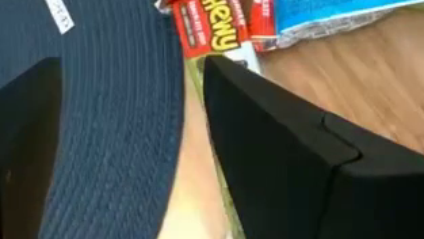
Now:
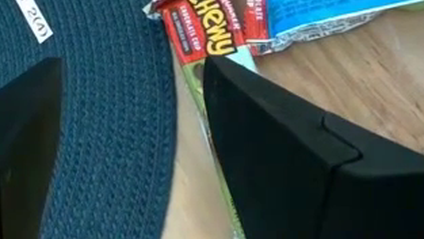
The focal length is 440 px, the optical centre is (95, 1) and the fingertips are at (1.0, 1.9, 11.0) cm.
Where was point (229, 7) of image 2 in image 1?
[236, 3]
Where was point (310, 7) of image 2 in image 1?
[315, 5]
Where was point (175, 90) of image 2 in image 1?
[183, 81]
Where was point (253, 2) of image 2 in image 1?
out of view
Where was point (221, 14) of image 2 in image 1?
[228, 10]
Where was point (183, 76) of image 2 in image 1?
[188, 70]
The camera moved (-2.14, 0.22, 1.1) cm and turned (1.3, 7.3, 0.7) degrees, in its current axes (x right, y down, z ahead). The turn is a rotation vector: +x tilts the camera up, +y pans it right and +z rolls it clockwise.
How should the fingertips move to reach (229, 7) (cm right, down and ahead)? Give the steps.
Same point in image 1: (236, 3)
Lens distortion: small
Corrected for the turn = (236, 3) rotated by (-1.3, -7.3, -0.7) degrees = (176, 11)
Parallax in x = 176 - 229 = -53 px
Pixels from centre = 176 - 95 = 81 px
Depth = (focal length * move right - pixels from centre * move ahead) / parallax = (440 * (-2.14) - 81 * 1.1) / (-53) = (-941.6 - 89.1) / (-53) = -1030.7 / (-53) = 19.4 cm
Right of the camera = (x - centre x) * depth / focal length = (229 - 95) * 19.4 / 440 = 5.9 cm
Down from the camera = (y - centre y) * depth / focal length = (7 - 1) * 19.4 / 440 = 0.3 cm
From the fingertips = (right, down, depth) - fingertips = (5.9, 0.3, 19.4) - (1.0, 1.9, 11.0) = (4.9, -1.6, 8.4) cm
Would closing now pinch that exact spot? no
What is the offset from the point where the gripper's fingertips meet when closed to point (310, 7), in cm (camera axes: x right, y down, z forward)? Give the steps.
Same point in image 1: (315, 5)
Lens distortion: small
Corrected for the turn = (315, 5) rotated by (-1.3, -7.3, -0.7) degrees = (249, 12)
Parallax in x = 249 - 310 = -61 px
Pixels from centre = 249 - 95 = 154 px
Depth = (focal length * move right - pixels from centre * move ahead) / parallax = (440 * (-2.14) - 154 * 1.1) / (-61) = (-941.6 - 169.4) / (-61) = -1111 / (-61) = 18.2 cm
Right of the camera = (x - centre x) * depth / focal length = (310 - 95) * 18.2 / 440 = 8.9 cm
Down from the camera = (y - centre y) * depth / focal length = (7 - 1) * 18.2 / 440 = 0.2 cm
From the fingertips = (right, down, depth) - fingertips = (8.9, 0.2, 18.2) - (1.0, 1.9, 11.0) = (7.9, -1.7, 7.2) cm
Would closing now pinch that exact spot? no
